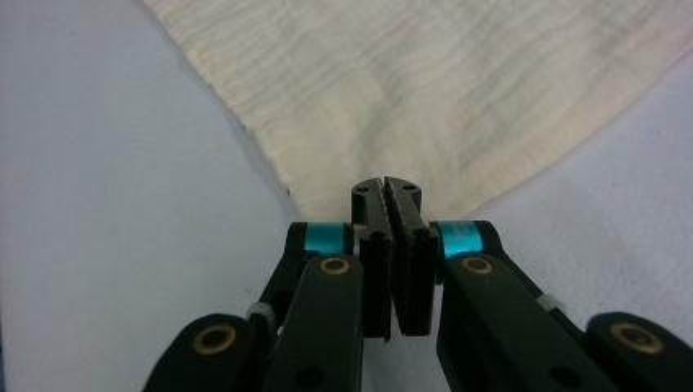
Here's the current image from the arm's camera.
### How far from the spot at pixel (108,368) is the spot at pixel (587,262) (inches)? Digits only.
5.6

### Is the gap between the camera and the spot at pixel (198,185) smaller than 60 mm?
Nope.

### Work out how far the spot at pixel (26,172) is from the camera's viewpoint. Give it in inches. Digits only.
5.5

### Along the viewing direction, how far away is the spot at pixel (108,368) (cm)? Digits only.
10.3

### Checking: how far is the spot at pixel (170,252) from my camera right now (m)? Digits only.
0.117

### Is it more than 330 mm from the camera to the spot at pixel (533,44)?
Nope.

